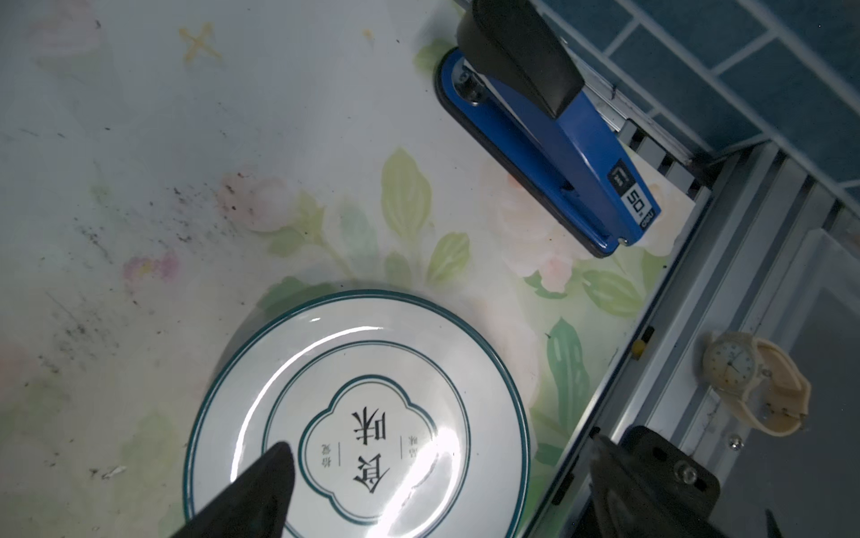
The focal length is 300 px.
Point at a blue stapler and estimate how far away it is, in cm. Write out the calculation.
Pixel: (549, 154)
Endpoints: (500, 163), (586, 96)
Span in the image = √((586 - 500)² + (163 - 96)²) = 109 px
Real span ≈ 6.0 cm
Distance from the camera = focal length × real span / span in the image = 300 × 6.0 / 109 = 16.5 cm
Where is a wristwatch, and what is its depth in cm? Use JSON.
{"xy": [754, 382], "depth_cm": 17.7}
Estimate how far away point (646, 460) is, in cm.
19.4
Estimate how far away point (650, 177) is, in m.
0.21
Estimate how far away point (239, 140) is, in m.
0.18
